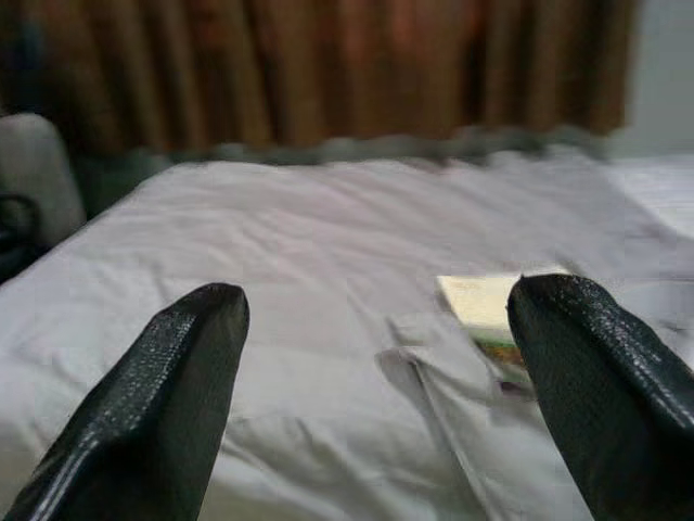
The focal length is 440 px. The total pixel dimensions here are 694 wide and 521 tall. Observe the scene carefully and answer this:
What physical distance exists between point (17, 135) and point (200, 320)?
107.7cm

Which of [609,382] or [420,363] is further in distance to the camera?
[420,363]

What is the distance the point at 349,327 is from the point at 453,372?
200 millimetres

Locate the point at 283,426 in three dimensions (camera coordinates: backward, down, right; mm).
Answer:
(-523, 197, -83)

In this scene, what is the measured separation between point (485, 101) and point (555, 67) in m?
0.18

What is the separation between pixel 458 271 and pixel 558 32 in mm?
702

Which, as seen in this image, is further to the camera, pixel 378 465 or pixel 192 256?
pixel 192 256

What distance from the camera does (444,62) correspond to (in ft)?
3.48

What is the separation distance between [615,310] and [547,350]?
15 mm

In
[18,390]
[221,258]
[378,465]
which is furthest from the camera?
[221,258]

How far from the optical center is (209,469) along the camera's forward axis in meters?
0.08

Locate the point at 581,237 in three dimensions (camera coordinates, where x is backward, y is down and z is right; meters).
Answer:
(-0.848, -0.049, 0.448)

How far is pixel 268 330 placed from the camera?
2.151ft

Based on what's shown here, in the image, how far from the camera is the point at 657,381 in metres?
0.06

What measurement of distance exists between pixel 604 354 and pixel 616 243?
0.89 metres

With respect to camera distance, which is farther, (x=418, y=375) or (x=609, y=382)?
(x=418, y=375)

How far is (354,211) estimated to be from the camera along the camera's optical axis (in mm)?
1019

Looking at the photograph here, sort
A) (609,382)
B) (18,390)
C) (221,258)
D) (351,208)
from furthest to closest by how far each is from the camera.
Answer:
(351,208), (221,258), (18,390), (609,382)

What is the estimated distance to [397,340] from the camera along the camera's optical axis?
54.0 centimetres

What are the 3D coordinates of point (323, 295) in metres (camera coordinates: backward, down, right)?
(-0.728, 0.056, -0.048)

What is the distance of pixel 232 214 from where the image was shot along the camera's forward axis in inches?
40.59

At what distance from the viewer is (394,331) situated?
547 mm

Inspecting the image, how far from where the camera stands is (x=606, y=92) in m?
1.08
